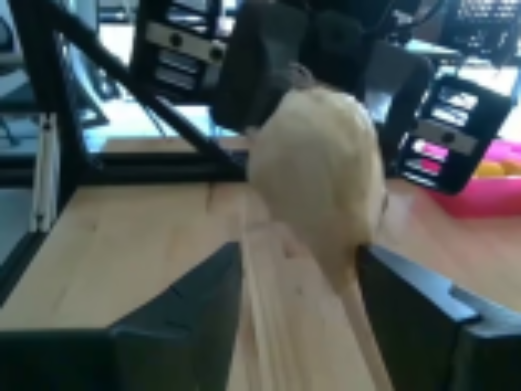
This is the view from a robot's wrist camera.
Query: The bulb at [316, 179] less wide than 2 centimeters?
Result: No
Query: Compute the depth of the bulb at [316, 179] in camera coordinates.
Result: 11 centimeters
